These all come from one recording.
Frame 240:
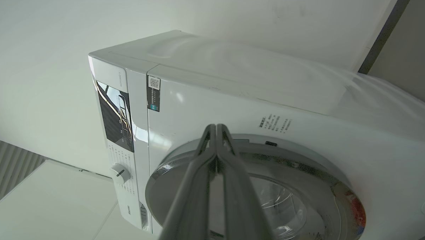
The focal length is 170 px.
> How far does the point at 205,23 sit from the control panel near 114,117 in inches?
23.7
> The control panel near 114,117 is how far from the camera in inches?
14.5
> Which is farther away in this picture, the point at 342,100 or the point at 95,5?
point at 95,5
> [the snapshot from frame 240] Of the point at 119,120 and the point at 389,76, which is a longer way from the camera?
point at 389,76
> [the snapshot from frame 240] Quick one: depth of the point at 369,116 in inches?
12.4
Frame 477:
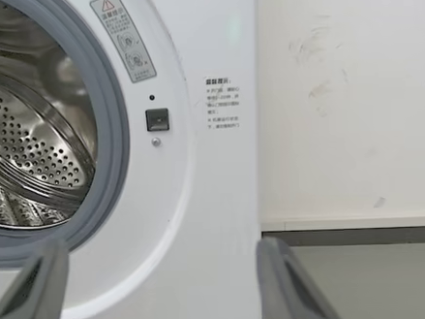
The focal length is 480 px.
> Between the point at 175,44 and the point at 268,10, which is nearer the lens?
point at 175,44
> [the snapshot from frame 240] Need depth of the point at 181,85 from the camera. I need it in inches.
11.3
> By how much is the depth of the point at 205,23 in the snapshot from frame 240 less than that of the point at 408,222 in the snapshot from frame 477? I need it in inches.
15.1
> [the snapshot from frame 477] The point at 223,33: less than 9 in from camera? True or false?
False.
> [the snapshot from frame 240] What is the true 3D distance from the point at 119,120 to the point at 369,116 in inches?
19.3
